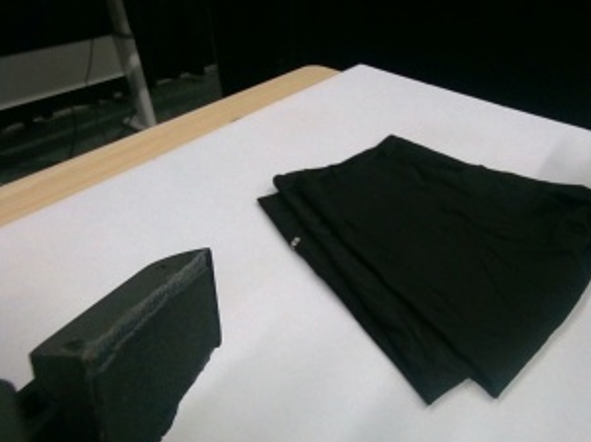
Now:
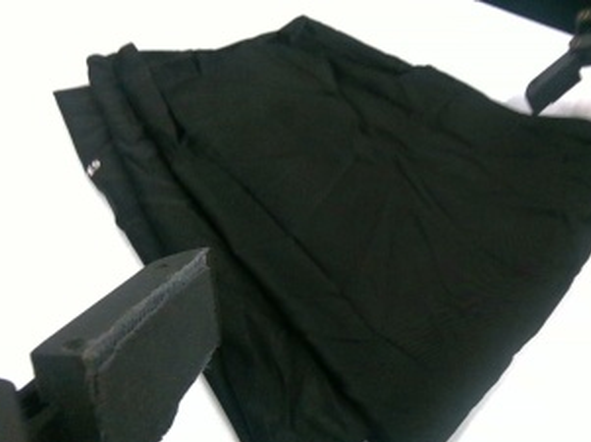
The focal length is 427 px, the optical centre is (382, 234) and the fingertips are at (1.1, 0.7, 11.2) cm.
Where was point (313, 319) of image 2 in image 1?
[434, 315]
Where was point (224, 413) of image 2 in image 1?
[393, 363]
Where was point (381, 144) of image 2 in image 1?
[456, 217]
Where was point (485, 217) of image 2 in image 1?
[525, 258]
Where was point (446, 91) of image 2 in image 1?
[492, 179]
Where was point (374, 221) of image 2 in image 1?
[458, 264]
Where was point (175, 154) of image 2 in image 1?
[343, 232]
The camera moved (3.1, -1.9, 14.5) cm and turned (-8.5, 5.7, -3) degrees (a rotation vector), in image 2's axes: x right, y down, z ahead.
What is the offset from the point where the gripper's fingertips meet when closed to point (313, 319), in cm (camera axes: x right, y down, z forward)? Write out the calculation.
Same point in image 1: (434, 315)
Lens distortion: small
Corrected for the turn = (434, 315) rotated by (8.5, -5.7, 3) degrees = (388, 252)
Parallax in x = 388 - 313 = 75 px
Pixels from centre = 388 - 382 = 6 px
Depth = (focal length * move right - pixels from centre * move ahead) / parallax = (427 * 3.1 - 6 * 14.5) / 75 = (1323.7 - 87) / 75 = 1236.7 / 75 = 16.5 cm
Right of the camera = (x - centre x) * depth / focal length = (313 - 382) * 16.5 / 427 = -2.7 cm
Down from the camera = (y - centre y) * depth / focal length = (319 - 234) * 16.5 / 427 = 3.3 cm
From the fingertips = (right, down, depth) - fingertips = (-2.7, 3.3, 16.5) - (1.1, 0.7, 11.2) = (-3.8, 2.6, 5.3) cm
Is that point where the fingertips would close? no
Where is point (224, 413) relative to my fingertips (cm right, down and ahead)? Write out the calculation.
Same point in image 1: (393, 363)
Lens distortion: small
Corrected for the turn = (393, 363) rotated by (8.5, -5.7, 3) degrees = (346, 296)
Parallax in x = 346 - 224 = 122 px
Pixels from centre = 346 - 382 = -36 px
Depth = (focal length * move right - pixels from centre * move ahead) / parallax = (427 * 3.1 - (-36) * 14.5) / 122 = (1323.7 - (-522)) / 122 = 1845.7 / 122 = 15.1 cm
Right of the camera = (x - centre x) * depth / focal length = (224 - 382) * 15.1 / 427 = -5.6 cm
Down from the camera = (y - centre y) * depth / focal length = (413 - 234) * 15.1 / 427 = 6.3 cm
From the fingertips = (right, down, depth) - fingertips = (-5.6, 6.3, 15.1) - (1.1, 0.7, 11.2) = (-6.7, 5.6, 3.9) cm
Is that point where the fingertips would close? no
